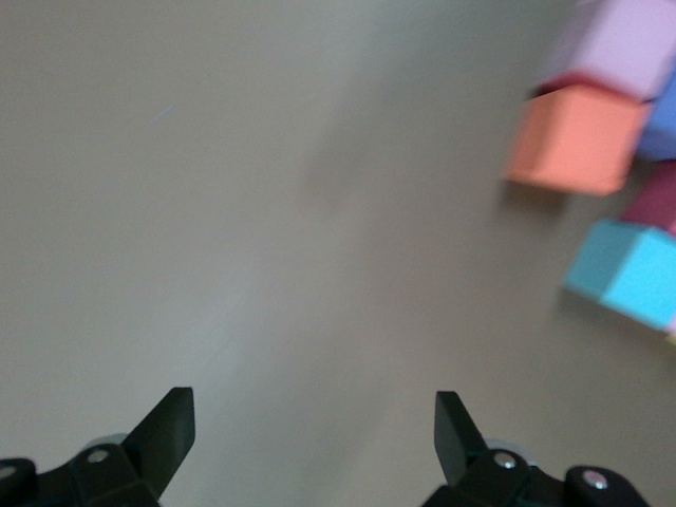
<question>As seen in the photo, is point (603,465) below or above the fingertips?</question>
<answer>Below</answer>
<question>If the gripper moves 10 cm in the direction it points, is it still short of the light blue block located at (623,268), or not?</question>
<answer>Yep</answer>
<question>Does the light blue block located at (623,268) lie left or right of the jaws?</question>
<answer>Right</answer>
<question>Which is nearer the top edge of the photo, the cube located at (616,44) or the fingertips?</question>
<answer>The cube located at (616,44)</answer>
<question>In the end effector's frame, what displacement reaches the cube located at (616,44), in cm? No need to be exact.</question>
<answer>19 cm to the right, 19 cm up, 13 cm forward</answer>
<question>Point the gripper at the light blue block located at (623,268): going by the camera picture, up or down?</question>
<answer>Up</answer>
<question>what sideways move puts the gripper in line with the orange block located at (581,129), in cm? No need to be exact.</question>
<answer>17 cm to the right</answer>
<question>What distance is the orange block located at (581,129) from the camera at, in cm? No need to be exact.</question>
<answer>27 cm</answer>
